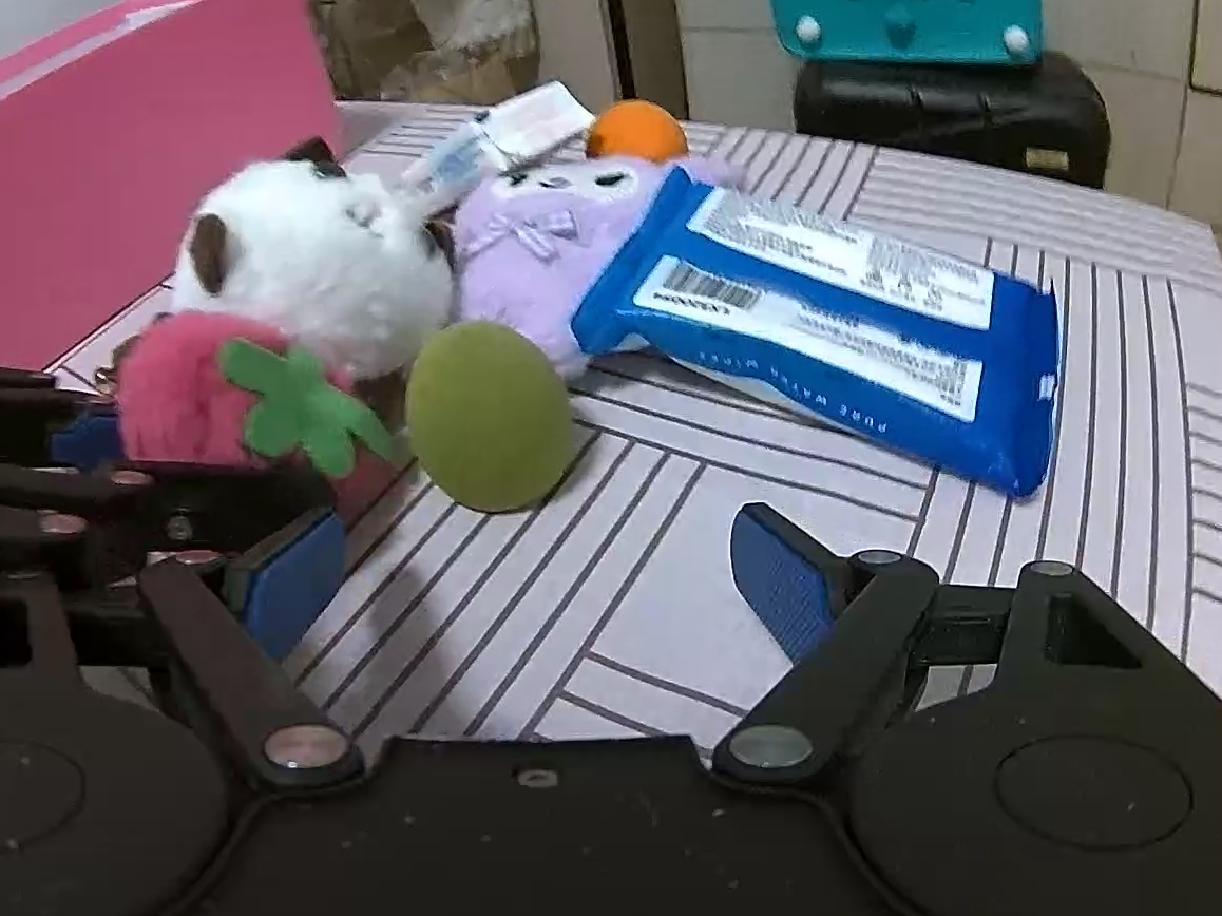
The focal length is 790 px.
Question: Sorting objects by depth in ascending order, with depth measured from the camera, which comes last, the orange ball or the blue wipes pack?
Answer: the orange ball

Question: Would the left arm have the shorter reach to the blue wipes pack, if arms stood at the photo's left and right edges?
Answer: no

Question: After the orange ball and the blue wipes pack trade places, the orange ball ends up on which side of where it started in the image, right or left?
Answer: right

